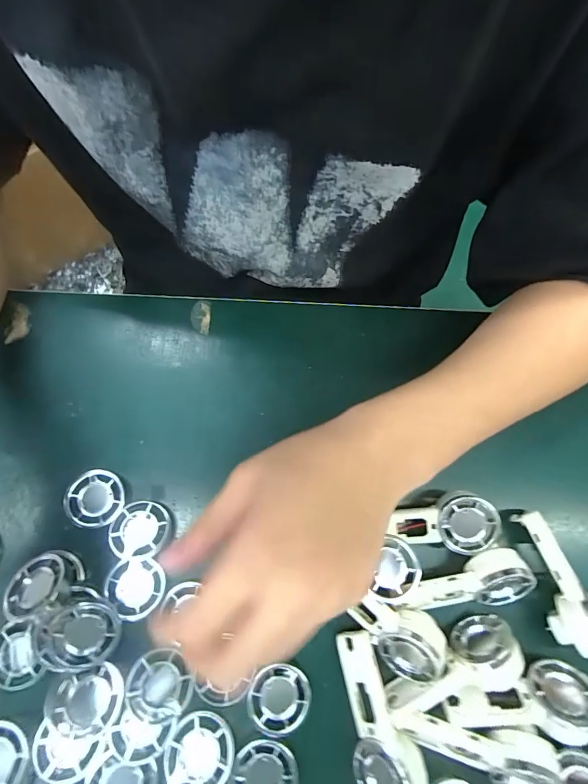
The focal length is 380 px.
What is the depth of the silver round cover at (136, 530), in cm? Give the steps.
Endpoints: (108, 530), (173, 530)
Actual span ≈ 4.4 cm
Span in pixels = 173 − 108 = 65 px
Depth = focal length × actual span ÷ span in pixels = 380 × 4.4 ÷ 65 = 25.7 cm
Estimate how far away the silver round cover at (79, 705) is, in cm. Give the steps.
Endpoints: (45, 700), (123, 700)
Actual span ≈ 4.6 cm
Span in pixels = 123 − 45 = 78 px
Depth = focal length × actual span ÷ span in pixels = 380 × 4.6 ÷ 78 = 22.4 cm
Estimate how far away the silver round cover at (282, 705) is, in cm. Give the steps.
Endpoints: (278, 664), (278, 738)
Actual span ≈ 4.7 cm
Span in pixels = 738 − 664 = 74 px
Depth = focal length × actual span ÷ span in pixels = 380 × 4.7 ÷ 74 = 24.1 cm
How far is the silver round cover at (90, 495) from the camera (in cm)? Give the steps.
Endpoints: (63, 499), (125, 499)
Actual span ≈ 4.4 cm
Span in pixels = 125 − 63 = 62 px
Depth = focal length × actual span ÷ span in pixels = 380 × 4.4 ÷ 62 = 27.0 cm
